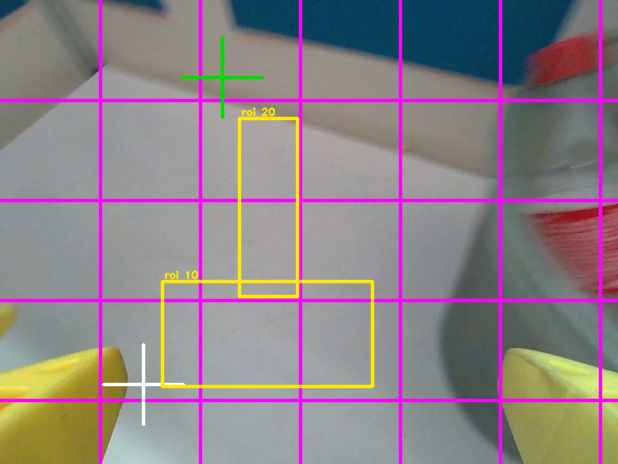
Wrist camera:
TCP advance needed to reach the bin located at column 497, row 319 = 113 mm
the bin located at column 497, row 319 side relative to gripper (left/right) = right
